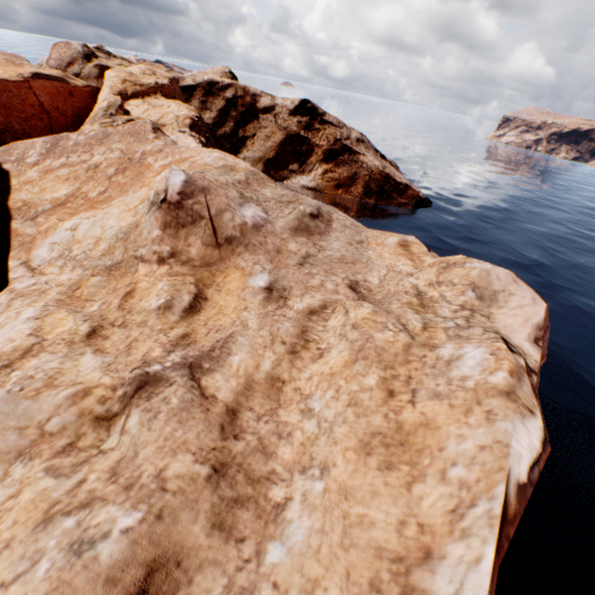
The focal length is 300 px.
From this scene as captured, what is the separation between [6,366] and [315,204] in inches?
468

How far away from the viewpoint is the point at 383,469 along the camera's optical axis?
6.27 m

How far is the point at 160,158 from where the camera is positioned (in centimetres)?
1537

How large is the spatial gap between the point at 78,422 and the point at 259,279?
248 inches

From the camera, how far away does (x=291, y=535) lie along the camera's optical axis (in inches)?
215

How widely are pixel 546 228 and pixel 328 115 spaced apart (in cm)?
3492

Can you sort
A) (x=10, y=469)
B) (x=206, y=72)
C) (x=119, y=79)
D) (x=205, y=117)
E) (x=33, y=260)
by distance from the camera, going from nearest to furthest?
1. (x=10, y=469)
2. (x=33, y=260)
3. (x=119, y=79)
4. (x=205, y=117)
5. (x=206, y=72)

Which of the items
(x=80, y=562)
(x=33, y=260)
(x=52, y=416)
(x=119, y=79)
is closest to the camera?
(x=80, y=562)

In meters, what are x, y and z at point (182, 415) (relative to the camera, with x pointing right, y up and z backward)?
(-2.73, -2.79, -7.06)

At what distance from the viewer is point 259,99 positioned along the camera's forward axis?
38.3 m

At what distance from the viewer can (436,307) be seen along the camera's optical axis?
978 centimetres

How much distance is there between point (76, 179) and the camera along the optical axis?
15.3m

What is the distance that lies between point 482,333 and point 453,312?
3.59 feet

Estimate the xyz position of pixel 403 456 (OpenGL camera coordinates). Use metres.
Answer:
(2.28, -3.45, -6.43)

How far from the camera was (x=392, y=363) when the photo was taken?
315 inches

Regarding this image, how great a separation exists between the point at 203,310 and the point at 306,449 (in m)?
5.48

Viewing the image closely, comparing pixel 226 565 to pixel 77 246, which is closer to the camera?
pixel 226 565

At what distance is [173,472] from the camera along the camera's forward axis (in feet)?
19.7

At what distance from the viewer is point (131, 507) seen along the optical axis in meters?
5.44

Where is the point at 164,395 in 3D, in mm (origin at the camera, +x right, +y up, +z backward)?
(-3276, -2408, -7305)

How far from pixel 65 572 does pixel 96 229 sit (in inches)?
479

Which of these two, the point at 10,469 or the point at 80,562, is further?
the point at 10,469

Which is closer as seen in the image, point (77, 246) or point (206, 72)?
point (77, 246)
